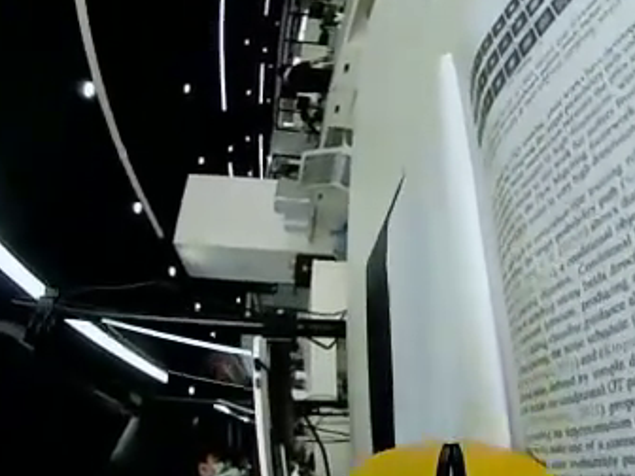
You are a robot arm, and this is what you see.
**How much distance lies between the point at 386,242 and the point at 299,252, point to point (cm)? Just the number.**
393.6

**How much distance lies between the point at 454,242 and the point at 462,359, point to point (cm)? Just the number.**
4.6

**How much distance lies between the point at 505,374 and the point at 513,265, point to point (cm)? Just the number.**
3.2

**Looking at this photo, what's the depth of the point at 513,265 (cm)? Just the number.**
10.1

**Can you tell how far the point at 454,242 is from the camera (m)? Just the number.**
0.150

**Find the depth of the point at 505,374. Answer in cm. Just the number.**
9.8

